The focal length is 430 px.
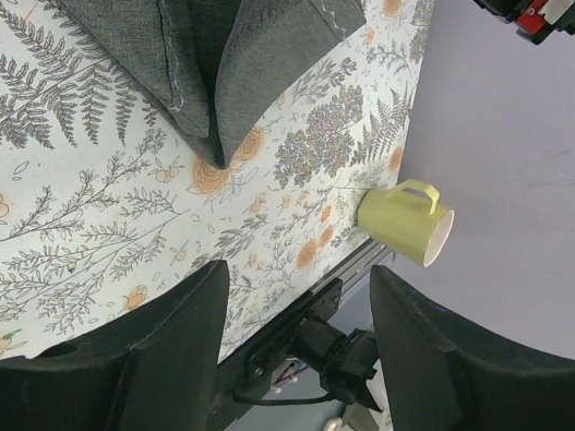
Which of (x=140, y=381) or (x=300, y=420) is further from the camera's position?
(x=300, y=420)

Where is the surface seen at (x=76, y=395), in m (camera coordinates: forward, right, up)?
(0.051, -0.025, -0.021)

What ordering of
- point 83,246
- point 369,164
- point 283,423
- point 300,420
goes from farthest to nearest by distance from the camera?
1. point 300,420
2. point 283,423
3. point 369,164
4. point 83,246

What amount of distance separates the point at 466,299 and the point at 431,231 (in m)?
0.285

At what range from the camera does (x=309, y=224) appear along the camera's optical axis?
1.650ft

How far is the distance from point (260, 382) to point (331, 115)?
0.341 metres

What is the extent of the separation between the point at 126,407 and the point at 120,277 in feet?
0.871

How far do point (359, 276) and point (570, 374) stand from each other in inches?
26.78

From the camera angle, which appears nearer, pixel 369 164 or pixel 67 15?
pixel 67 15

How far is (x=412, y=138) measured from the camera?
66.9 cm

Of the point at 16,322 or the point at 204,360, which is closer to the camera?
the point at 204,360

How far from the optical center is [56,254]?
265 millimetres

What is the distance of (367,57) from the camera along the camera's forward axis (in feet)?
1.501

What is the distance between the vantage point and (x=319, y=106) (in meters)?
0.422

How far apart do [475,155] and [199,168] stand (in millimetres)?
451

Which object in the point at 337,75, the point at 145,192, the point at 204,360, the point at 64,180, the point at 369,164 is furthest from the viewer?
the point at 369,164

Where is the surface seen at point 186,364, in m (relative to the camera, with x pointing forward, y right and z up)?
(0.097, -0.023, -0.034)

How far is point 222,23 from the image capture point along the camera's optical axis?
11.38 inches

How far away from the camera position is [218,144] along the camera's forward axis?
31.0cm

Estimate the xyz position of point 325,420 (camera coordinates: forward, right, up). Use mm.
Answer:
(897, 82, -435)

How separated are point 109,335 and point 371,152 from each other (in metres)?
0.507

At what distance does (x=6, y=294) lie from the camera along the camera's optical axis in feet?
0.819

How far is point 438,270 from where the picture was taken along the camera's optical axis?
74.8 centimetres
